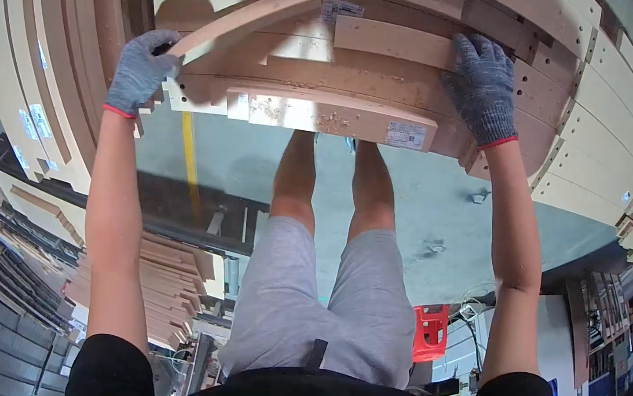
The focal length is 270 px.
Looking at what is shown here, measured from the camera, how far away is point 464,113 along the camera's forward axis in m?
0.329

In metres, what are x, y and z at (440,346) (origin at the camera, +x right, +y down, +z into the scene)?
(1.045, 1.185, 1.786)

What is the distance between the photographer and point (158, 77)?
0.277m

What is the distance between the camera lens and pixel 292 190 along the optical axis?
0.736 meters

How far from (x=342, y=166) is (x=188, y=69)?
3.146 ft

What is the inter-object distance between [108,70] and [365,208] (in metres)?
0.660

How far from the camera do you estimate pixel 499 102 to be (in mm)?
291

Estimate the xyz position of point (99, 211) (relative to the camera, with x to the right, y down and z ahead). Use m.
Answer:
(-0.276, 0.020, 0.265)

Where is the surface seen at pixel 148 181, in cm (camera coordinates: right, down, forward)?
(-93.8, -9.2, 131.0)

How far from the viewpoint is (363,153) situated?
866 millimetres

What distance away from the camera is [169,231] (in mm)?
1345

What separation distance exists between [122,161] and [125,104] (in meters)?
0.077

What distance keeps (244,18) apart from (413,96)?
0.941 feet

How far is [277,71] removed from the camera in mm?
396

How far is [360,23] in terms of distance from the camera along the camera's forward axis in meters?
0.320

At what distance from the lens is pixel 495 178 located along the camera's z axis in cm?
32.6
